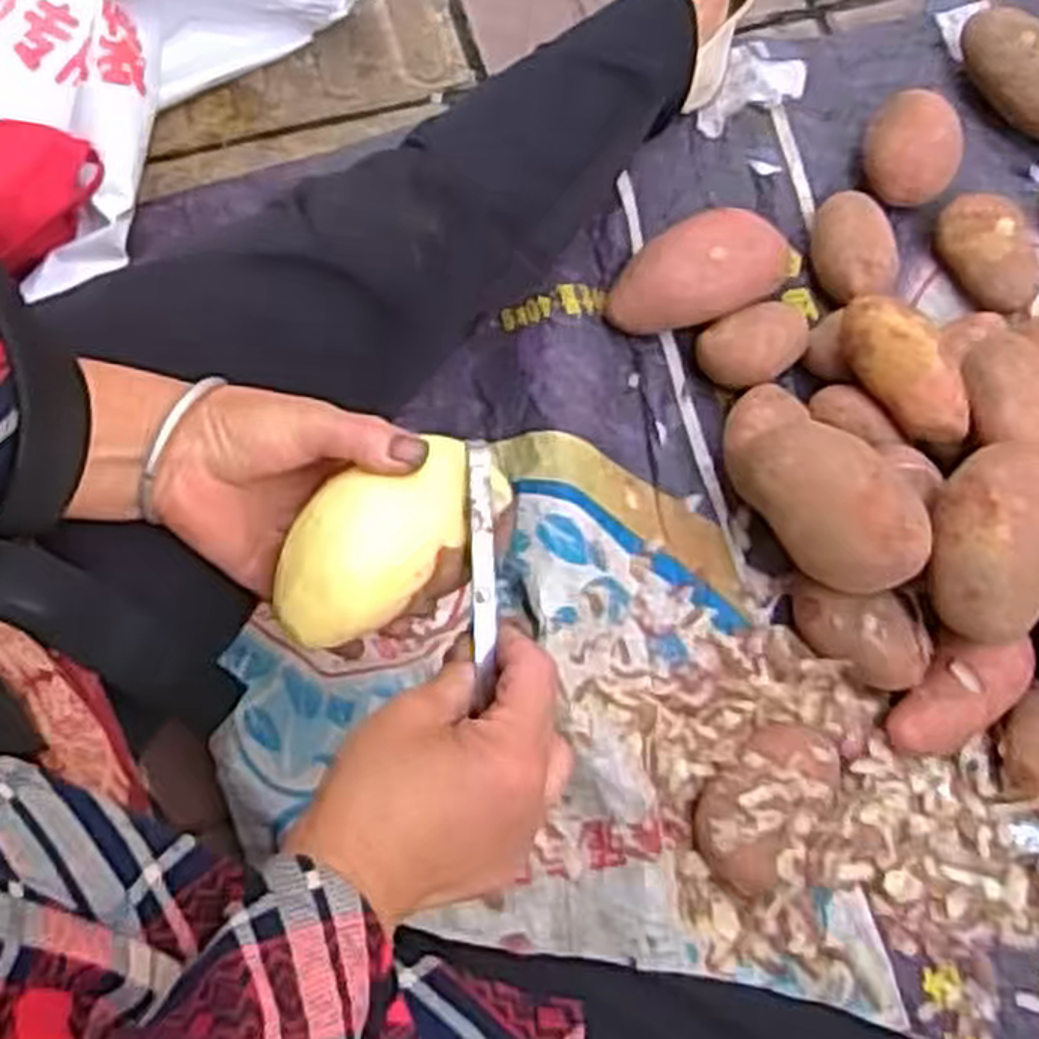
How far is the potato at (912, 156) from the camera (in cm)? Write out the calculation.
Edge pixels: (912, 89), (912, 208)
Real size ≈ 9.5 cm
Apparent size = 208 - 89 = 119 px
Focal length ≈ 1150 px
Distance from the camera = focal length × real size / apparent size = 1150 × 9.5 / 119 = 91.8 cm
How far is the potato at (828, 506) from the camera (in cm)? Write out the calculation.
Edge pixels: (727, 421), (861, 595)
Real size ≈ 14.4 cm
Apparent size = √((861 - 727)² + (595 - 421)²) = 220 px
Distance from the camera = focal length × real size / apparent size = 1150 × 14.4 / 220 = 75.3 cm
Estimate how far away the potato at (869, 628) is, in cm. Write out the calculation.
Edge pixels: (799, 635), (927, 635)
Real size ≈ 8.7 cm
Apparent size = 927 - 799 = 128 px
Distance from the camera = focal length × real size / apparent size = 1150 × 8.7 / 128 = 78.2 cm
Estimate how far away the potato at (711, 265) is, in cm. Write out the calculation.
Edge pixels: (604, 314), (785, 237)
Real size ≈ 14.8 cm
Apparent size = √((785 - 604)² + (314 - 237)²) = 197 px
Distance from the camera = focal length × real size / apparent size = 1150 × 14.8 / 197 = 86.4 cm
